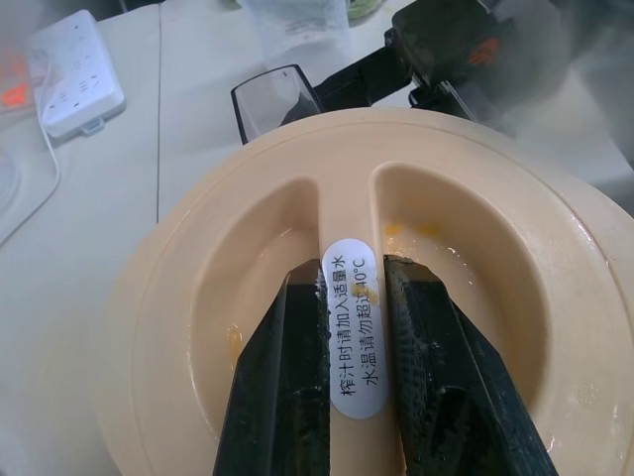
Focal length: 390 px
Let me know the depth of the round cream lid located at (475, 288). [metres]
It's 0.109 metres away.
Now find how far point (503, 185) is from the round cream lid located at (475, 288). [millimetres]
It's about 29 millimetres.
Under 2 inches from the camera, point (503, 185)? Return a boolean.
false
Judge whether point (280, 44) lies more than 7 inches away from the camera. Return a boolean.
true
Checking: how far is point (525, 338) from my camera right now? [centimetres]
Roughly 9.2 centimetres from the viewpoint.
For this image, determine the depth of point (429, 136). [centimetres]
11.9 centimetres, roughly.
